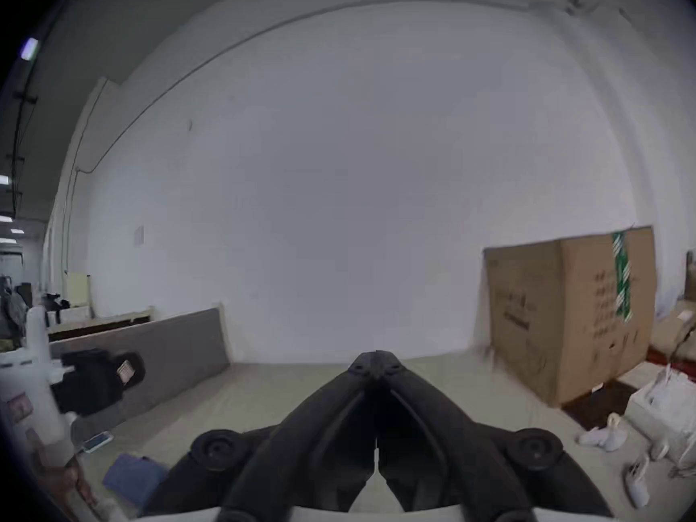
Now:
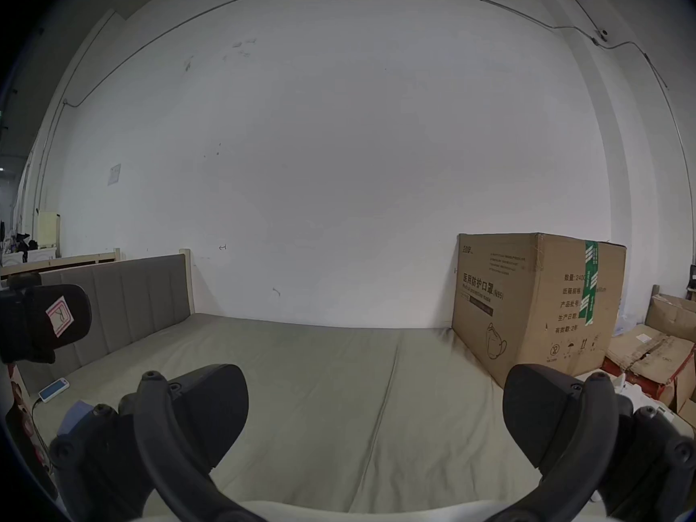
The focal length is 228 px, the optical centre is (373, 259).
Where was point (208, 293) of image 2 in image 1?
[244, 342]
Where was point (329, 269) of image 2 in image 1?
[360, 306]
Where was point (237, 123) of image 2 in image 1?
[247, 176]
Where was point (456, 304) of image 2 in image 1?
[492, 321]
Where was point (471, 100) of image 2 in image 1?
[469, 109]
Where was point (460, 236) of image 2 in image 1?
[485, 250]
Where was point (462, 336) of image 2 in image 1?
[504, 352]
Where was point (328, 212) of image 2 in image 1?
[350, 250]
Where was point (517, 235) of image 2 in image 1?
[540, 244]
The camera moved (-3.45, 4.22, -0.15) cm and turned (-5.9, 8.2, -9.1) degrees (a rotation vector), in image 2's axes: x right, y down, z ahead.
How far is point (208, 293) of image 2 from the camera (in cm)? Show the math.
Match in image 1: (244, 342)
Lens distortion: too large to triangulate
Estimated depth ≈ 110.6 cm
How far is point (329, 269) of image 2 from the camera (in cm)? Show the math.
Match in image 1: (360, 306)
Lens distortion: small
With the camera's turn undone = (360, 306) rotated by (5.9, -8.2, 9.1) degrees = (322, 277)
Disparity in y = 277 − 269 = 8 px, too small to triangulate
Estimated depth ≈ 111.3 cm
